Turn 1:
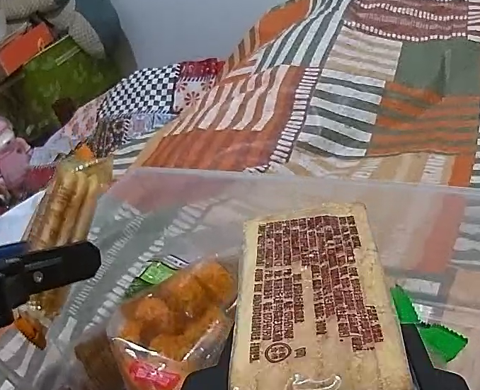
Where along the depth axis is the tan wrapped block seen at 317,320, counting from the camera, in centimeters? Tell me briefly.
Maybe 8.9 centimeters.
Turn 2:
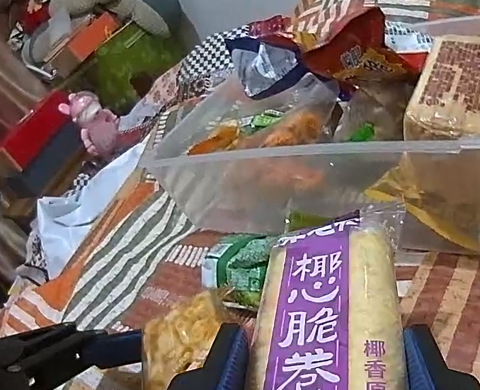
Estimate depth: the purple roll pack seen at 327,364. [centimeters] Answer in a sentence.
I'd say 9.9 centimeters.
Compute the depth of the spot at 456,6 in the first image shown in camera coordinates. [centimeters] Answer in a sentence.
It's 56.5 centimeters away.
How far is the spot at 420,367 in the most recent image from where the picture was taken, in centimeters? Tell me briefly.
Looks like 8.8 centimeters.
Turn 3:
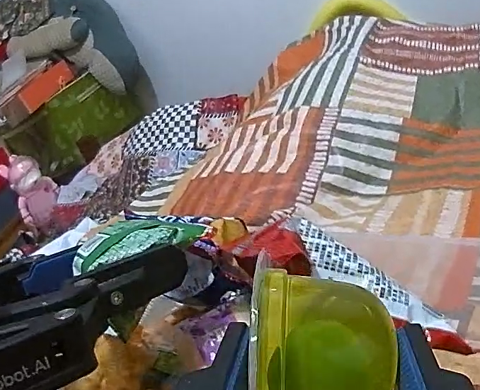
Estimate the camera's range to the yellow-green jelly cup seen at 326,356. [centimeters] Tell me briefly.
Roughly 10.2 centimeters.
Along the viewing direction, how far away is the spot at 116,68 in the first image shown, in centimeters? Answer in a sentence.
The depth is 173.3 centimeters.
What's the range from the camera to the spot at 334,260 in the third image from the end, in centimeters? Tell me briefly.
Estimated at 10.4 centimeters.
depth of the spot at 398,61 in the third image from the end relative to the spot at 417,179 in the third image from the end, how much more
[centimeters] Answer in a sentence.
It's 14.1 centimeters farther away.
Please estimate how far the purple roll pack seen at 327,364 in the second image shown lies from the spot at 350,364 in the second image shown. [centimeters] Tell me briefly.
About 0.6 centimeters apart.
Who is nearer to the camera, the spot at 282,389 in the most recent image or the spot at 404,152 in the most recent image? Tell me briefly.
The spot at 282,389 in the most recent image.
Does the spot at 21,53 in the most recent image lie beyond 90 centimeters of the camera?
Yes.
